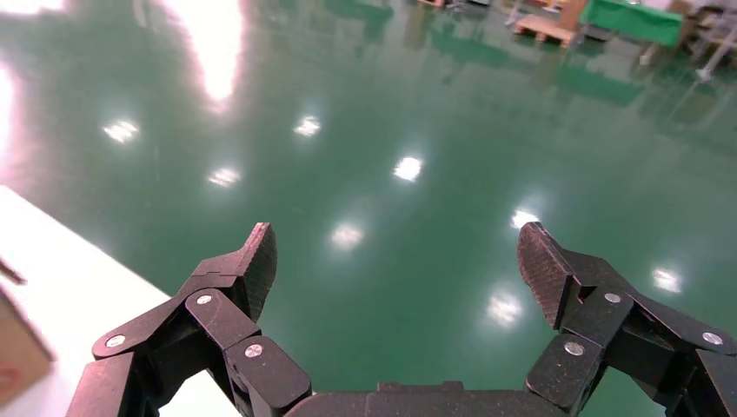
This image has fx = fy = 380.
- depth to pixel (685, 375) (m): 0.086
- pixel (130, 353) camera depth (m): 0.082
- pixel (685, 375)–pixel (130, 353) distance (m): 0.124
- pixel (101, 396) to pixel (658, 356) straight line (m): 0.122
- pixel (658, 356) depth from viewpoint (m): 0.090
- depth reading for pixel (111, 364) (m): 0.079
